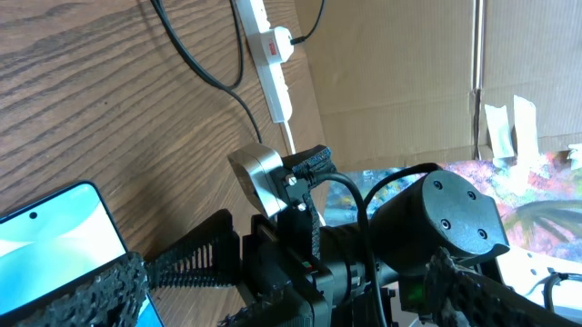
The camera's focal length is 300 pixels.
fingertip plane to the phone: 5.7 centimetres
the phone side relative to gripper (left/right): Left
